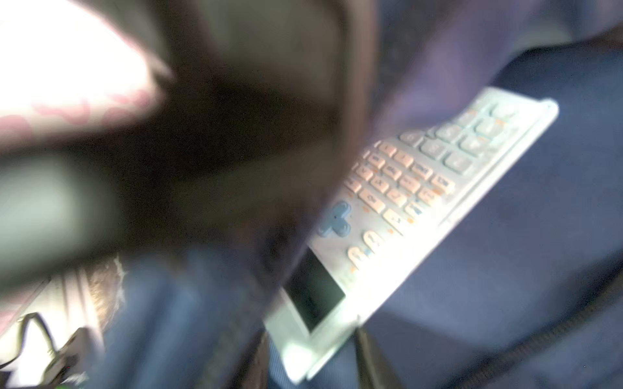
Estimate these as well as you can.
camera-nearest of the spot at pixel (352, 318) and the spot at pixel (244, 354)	The spot at pixel (244, 354).
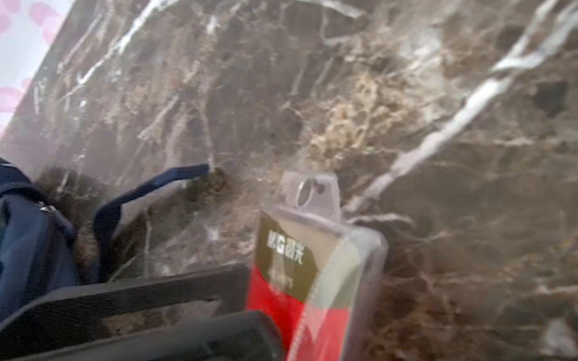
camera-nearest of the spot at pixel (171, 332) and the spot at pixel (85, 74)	The spot at pixel (171, 332).
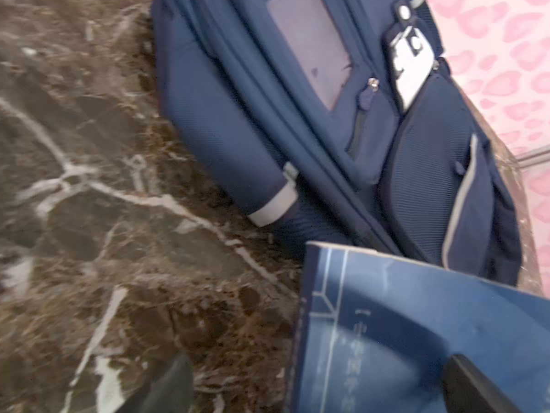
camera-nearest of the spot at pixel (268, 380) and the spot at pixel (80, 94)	The spot at pixel (80, 94).
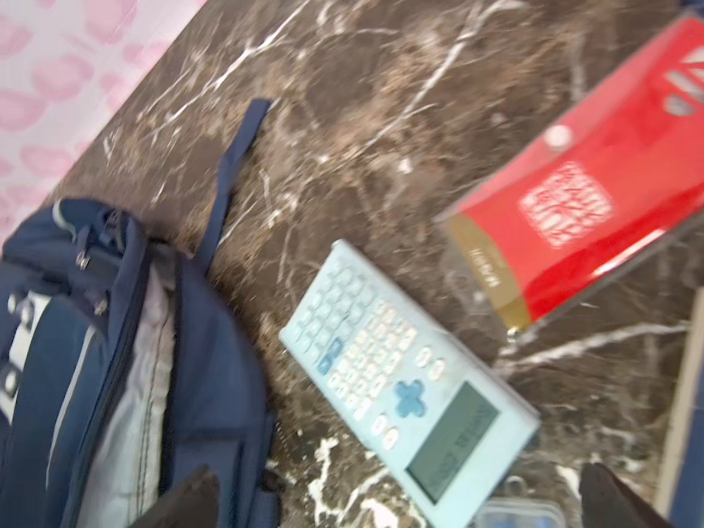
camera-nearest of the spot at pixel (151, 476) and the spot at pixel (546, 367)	The spot at pixel (546, 367).
